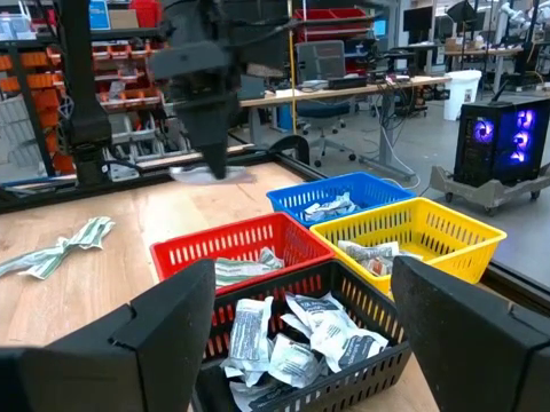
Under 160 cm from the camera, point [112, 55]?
No.
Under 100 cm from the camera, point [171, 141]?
No.
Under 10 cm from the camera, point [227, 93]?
No.
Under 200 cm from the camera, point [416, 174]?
No.
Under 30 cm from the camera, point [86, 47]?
No.
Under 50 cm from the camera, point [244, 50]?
Yes.
